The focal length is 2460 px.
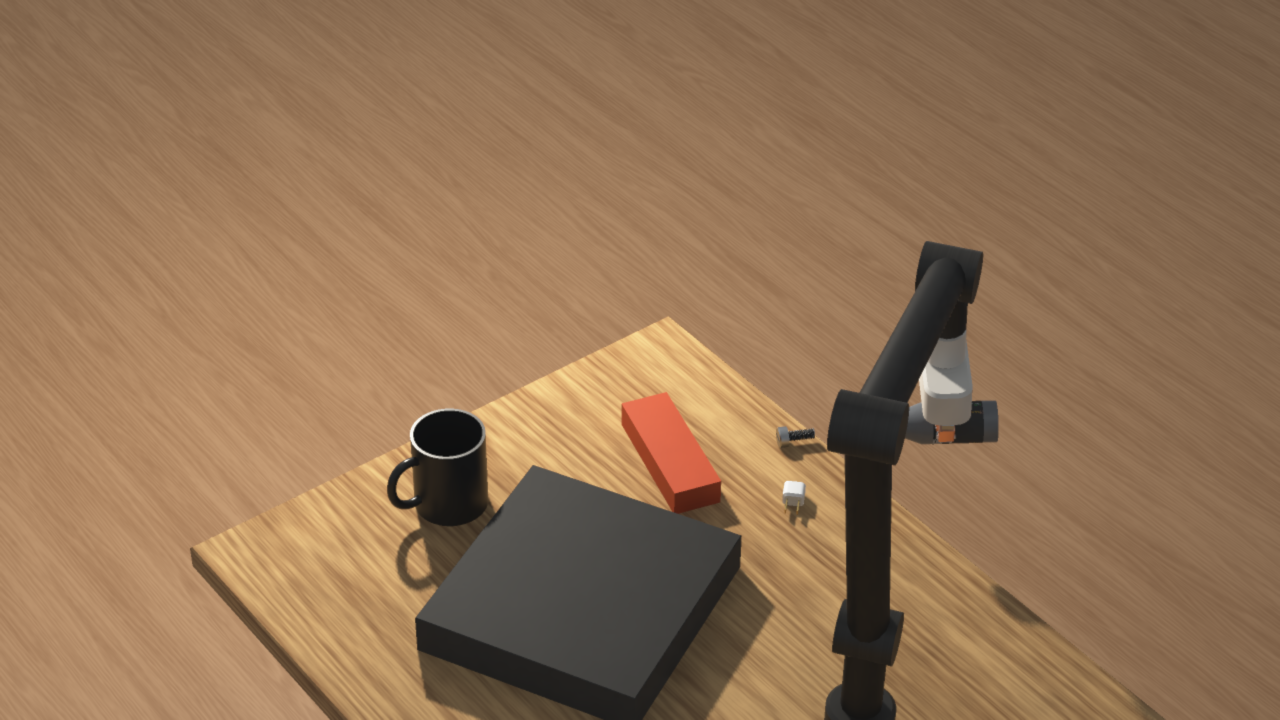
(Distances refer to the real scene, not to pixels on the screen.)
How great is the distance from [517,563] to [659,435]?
25.8 cm

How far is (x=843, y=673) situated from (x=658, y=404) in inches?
18.69

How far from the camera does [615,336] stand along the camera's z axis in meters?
3.936

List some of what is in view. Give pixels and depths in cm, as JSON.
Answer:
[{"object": "box", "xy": [580, 595], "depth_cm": 245.4}, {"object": "mug", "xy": [445, 468], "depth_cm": 254.3}]

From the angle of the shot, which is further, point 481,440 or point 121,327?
point 121,327

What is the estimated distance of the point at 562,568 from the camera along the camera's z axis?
248.3 centimetres

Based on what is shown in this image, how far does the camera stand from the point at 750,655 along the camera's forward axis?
245.8 centimetres

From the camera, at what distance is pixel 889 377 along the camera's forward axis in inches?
81.32

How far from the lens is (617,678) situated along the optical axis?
2.369 meters

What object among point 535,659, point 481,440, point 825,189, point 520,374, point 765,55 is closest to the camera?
point 535,659

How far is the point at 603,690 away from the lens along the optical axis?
2363 millimetres

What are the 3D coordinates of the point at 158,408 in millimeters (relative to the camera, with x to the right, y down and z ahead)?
(-742, 75, 3793)

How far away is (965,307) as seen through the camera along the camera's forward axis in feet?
7.956

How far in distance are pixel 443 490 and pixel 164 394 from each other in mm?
1366

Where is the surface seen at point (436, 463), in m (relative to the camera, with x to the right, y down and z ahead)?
(-0.210, 0.107, 2.540)

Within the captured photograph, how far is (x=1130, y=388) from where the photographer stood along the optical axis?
3850mm

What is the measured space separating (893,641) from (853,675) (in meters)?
0.068

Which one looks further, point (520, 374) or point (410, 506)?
point (520, 374)
